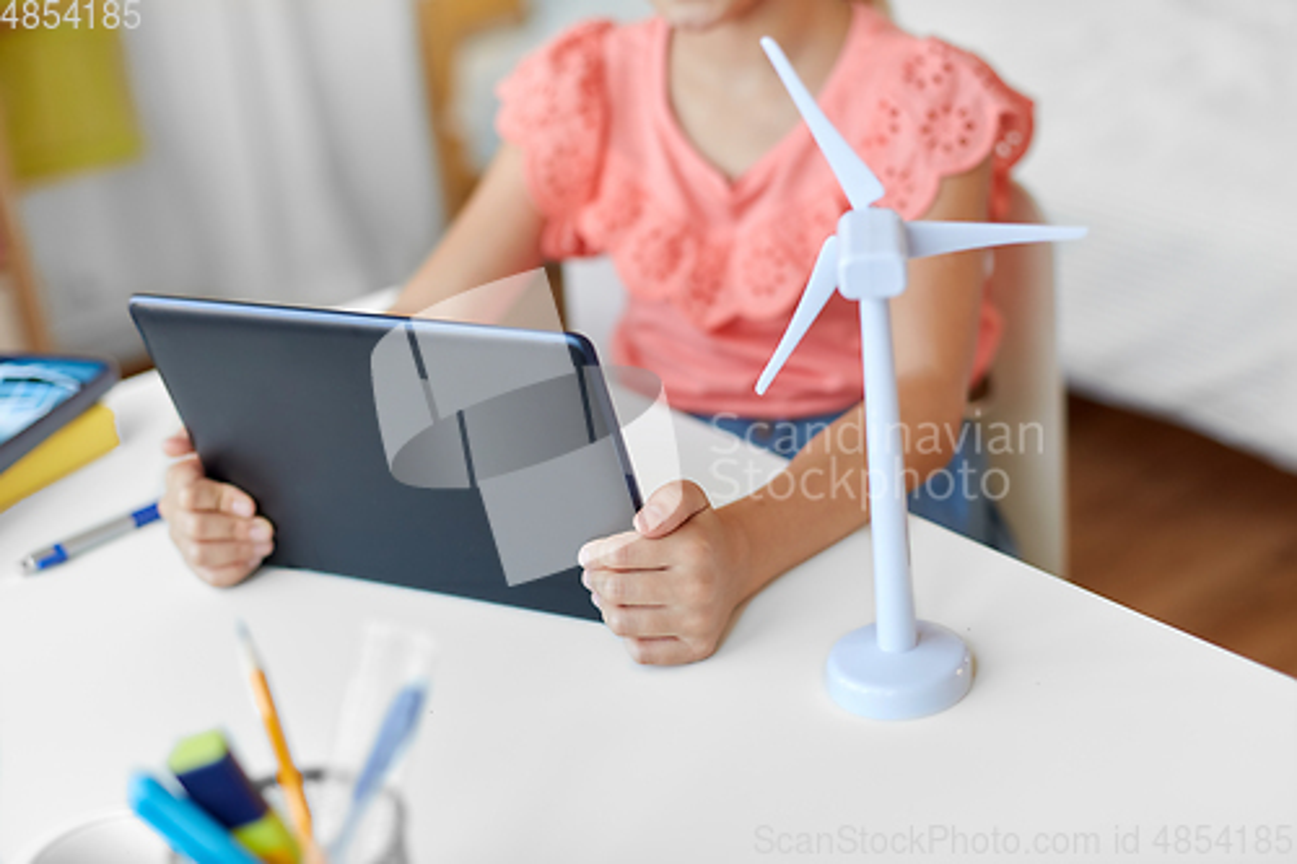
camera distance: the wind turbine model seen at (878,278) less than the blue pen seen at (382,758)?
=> no
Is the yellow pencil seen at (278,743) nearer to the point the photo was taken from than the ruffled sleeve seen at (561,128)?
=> yes
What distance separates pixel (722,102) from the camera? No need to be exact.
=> 1.28 metres
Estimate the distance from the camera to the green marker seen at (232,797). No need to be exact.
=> 0.68 metres
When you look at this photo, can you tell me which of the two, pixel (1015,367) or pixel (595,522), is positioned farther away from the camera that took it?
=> pixel (1015,367)
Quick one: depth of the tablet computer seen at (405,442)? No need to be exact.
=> 0.89 metres
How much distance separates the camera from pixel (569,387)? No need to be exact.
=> 0.83 metres
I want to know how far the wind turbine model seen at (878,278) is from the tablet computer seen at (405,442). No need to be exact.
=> 0.23 metres
